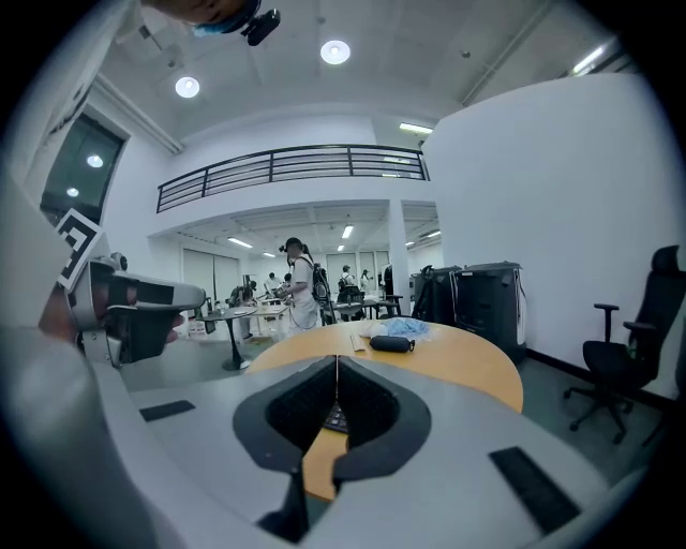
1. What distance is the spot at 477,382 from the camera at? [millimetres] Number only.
294
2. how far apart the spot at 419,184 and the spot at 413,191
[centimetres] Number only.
21.7
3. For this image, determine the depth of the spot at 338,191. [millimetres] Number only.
2432
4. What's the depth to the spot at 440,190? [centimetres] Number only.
237.6
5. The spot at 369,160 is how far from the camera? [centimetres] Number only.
263.3
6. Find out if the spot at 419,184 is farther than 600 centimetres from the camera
No
